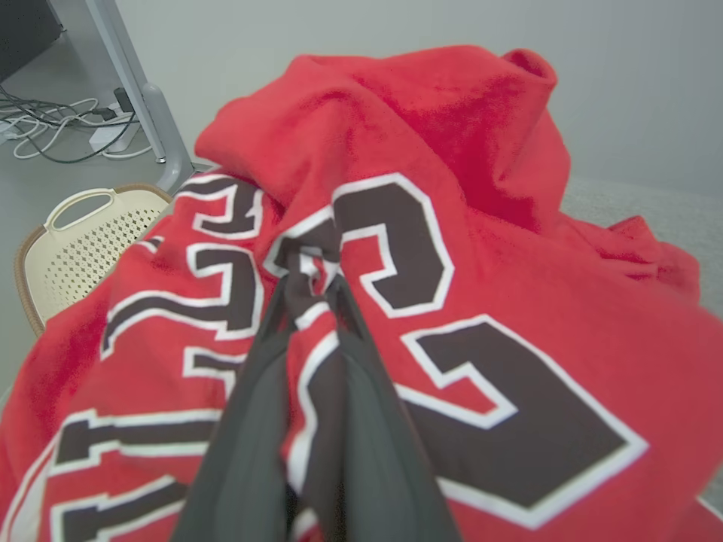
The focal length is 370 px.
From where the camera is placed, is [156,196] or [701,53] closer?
[701,53]

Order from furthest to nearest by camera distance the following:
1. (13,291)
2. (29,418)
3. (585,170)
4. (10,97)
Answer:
(10,97), (13,291), (585,170), (29,418)

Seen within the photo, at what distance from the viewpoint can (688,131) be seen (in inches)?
17.51

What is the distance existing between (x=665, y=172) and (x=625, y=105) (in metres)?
0.112

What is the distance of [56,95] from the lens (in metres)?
1.095

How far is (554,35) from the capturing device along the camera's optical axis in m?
0.408

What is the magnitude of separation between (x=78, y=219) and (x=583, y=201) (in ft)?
2.271

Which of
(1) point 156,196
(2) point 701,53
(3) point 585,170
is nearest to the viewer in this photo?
(2) point 701,53

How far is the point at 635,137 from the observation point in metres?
0.466

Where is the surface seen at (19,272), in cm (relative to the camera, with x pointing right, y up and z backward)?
(-47.4, -0.4, -45.5)

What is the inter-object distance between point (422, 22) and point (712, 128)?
0.351 meters

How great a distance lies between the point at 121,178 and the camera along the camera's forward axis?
2.731 ft

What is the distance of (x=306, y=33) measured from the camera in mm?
471

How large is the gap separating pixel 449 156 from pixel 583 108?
0.439 m

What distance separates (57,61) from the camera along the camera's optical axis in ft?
4.134

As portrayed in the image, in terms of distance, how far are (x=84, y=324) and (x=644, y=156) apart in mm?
599

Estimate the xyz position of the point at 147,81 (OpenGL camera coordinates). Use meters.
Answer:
(-0.376, 0.336, -0.599)

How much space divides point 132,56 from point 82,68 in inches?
38.62

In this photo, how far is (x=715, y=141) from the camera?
0.445 metres

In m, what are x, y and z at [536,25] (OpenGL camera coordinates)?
(0.190, 0.267, -0.404)

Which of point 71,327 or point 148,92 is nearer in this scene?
point 71,327

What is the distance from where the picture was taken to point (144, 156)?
2.881ft

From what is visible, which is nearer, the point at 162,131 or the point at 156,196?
the point at 156,196
